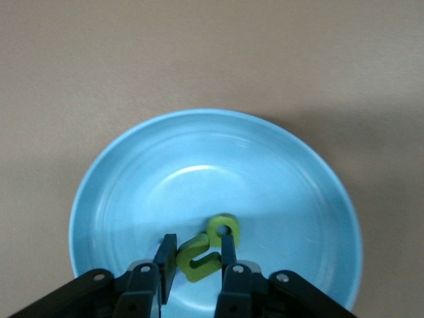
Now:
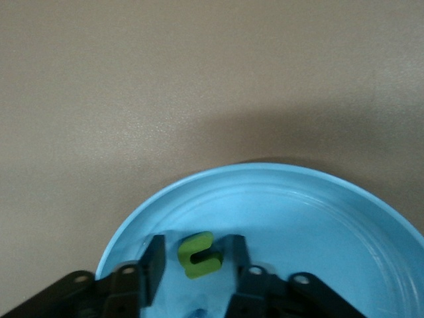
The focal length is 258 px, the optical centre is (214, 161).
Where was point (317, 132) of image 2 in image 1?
[264, 91]
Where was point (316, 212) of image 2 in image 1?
[259, 157]
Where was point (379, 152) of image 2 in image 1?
[314, 109]
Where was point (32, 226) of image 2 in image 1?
[21, 167]
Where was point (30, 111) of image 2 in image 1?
[22, 65]
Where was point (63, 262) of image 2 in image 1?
[48, 198]
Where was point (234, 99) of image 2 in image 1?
[196, 60]
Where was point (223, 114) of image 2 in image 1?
[187, 73]
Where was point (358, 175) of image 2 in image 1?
[295, 128]
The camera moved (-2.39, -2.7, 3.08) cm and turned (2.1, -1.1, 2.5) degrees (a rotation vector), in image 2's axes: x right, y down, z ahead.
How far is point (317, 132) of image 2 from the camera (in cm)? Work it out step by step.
In image 1: (264, 91)
Lens distortion: small
With the camera's turn undone = (264, 91) rotated by (-2.1, 1.1, -2.5) degrees = (266, 99)
Parallax in x = 266 - 317 = -51 px
Pixels from centre = 266 - 214 = 52 px
Depth = (focal length * move right - pixels from centre * move ahead) / parallax = (258 * (-2.39) - 52 * 3.08) / (-51) = (-616.62 - 160.16) / (-51) = -776.78 / (-51) = 15.2 cm
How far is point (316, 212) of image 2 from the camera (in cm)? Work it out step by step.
In image 1: (259, 157)
Lens distortion: small
With the camera's turn undone = (259, 157) rotated by (-2.1, 1.1, -2.5) degrees = (264, 164)
Parallax in x = 264 - 316 = -52 px
Pixels from centre = 264 - 214 = 50 px
Depth = (focal length * move right - pixels from centre * move ahead) / parallax = (258 * (-2.39) - 50 * 3.08) / (-52) = (-616.62 - 154) / (-52) = -770.62 / (-52) = 14.8 cm
